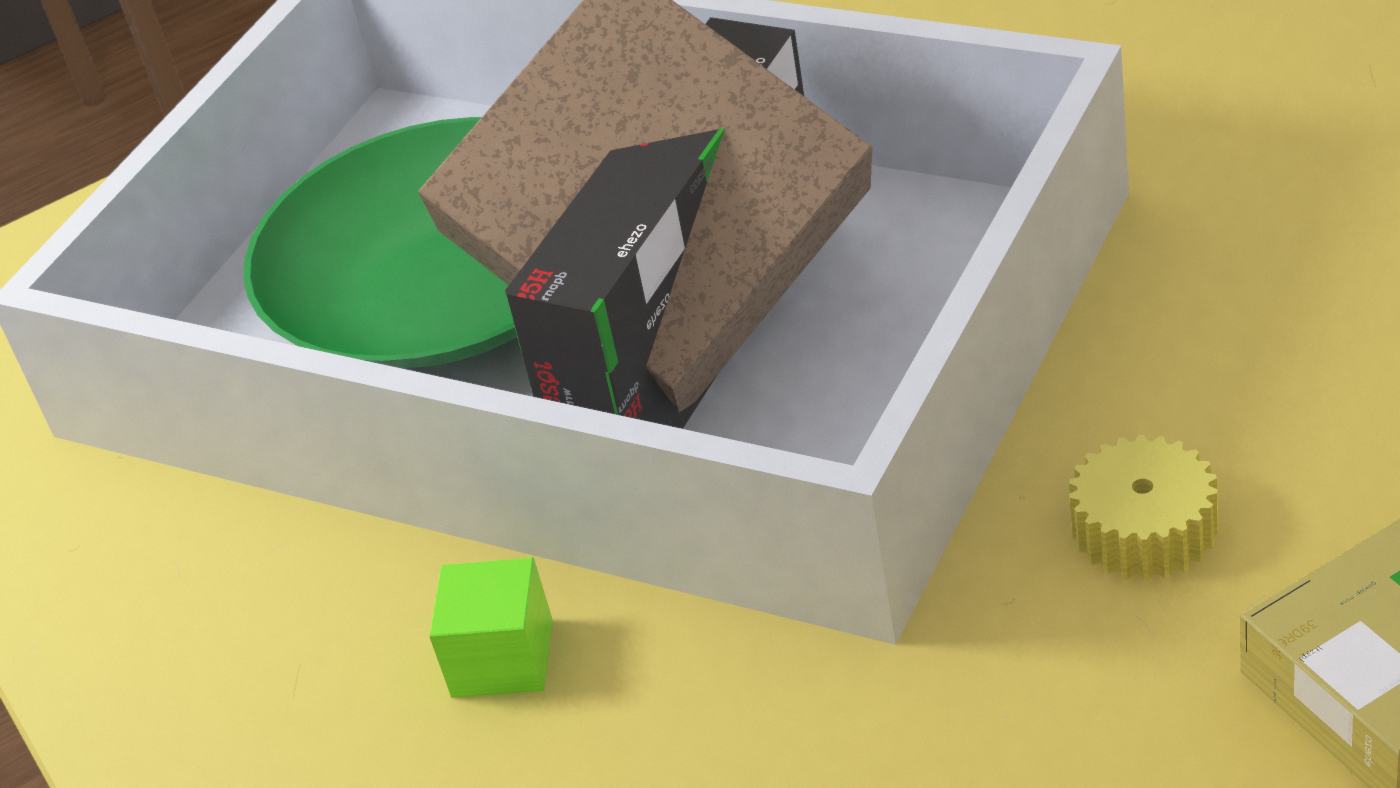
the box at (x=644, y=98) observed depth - 91.2 cm
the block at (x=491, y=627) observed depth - 82.7 cm
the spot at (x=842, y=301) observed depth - 97.2 cm
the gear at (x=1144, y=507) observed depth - 83.6 cm
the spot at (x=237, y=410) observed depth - 91.9 cm
